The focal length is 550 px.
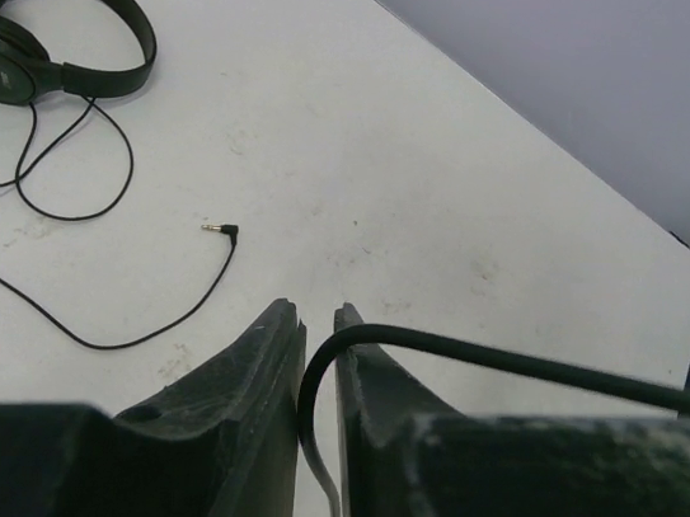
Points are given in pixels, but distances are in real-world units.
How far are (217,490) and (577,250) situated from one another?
0.586 m

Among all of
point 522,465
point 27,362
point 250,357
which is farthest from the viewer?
point 27,362

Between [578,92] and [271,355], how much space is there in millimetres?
689

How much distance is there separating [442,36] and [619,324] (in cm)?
43.4

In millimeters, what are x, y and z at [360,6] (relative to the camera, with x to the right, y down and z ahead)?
(19, -312, 676)

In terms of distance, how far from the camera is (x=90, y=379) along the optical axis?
0.343 metres

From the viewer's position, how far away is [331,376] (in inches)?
15.93

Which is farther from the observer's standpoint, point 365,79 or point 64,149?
point 365,79

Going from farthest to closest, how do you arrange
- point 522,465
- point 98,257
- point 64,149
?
point 64,149, point 98,257, point 522,465

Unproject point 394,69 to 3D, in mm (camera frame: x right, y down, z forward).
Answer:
(57, -219, 634)

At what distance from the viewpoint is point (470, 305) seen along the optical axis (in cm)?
49.0

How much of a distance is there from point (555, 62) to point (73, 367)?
24.66 inches

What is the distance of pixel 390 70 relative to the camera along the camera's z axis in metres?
0.629

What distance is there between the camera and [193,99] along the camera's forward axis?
1.628ft

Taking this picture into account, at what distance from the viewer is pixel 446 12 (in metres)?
0.716

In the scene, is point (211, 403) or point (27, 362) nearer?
point (211, 403)

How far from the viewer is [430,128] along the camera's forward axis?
0.599 meters

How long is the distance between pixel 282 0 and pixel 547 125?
14.69 inches

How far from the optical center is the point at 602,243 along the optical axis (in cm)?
60.5

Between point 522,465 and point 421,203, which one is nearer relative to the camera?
point 522,465

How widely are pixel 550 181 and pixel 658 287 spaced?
0.534 feet

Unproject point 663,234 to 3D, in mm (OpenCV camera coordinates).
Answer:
(380, -29, 657)

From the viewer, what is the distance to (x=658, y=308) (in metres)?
0.582
